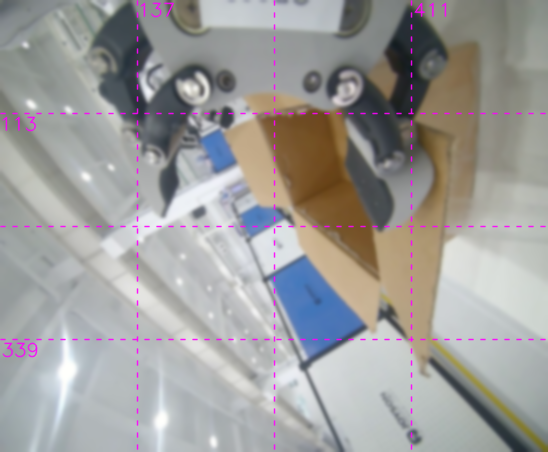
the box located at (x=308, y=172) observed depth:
49 centimetres
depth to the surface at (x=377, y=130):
7 centimetres
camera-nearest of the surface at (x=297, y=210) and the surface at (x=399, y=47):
the surface at (x=399, y=47)
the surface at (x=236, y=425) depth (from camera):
692 centimetres
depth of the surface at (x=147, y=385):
511 centimetres
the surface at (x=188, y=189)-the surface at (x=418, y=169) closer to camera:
the surface at (x=418, y=169)
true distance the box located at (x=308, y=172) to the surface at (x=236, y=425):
981 centimetres
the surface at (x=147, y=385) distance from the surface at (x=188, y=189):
542 centimetres
